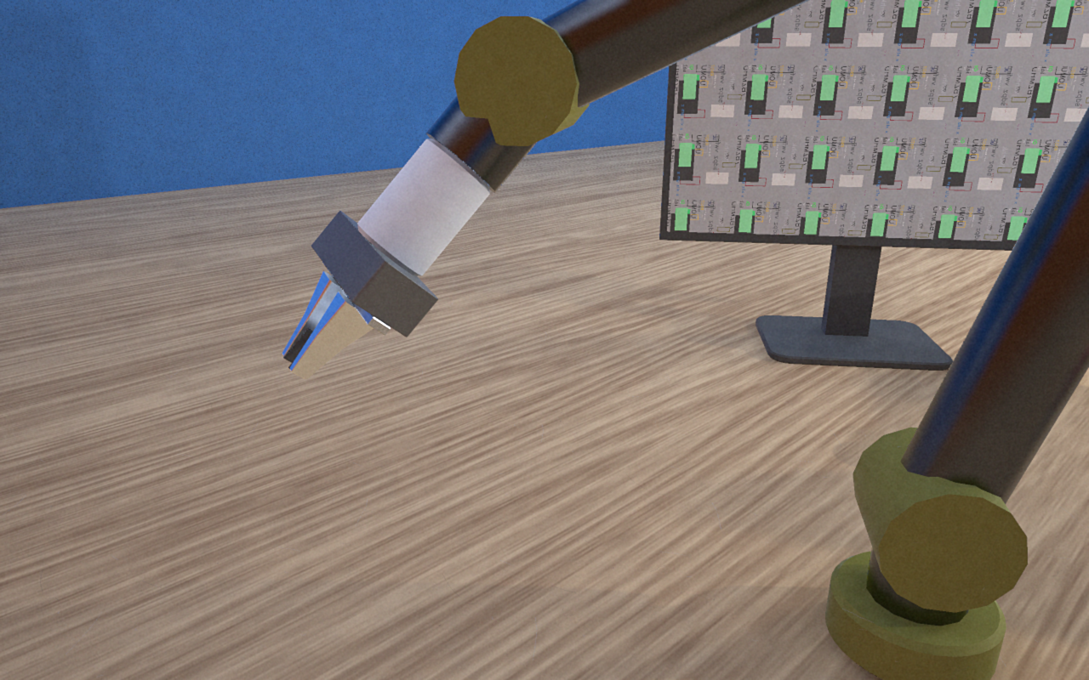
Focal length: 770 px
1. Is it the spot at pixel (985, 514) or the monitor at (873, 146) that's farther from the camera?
the monitor at (873, 146)
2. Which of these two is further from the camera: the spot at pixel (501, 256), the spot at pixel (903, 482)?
the spot at pixel (501, 256)
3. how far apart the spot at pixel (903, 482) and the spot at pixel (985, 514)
around 4.3 cm
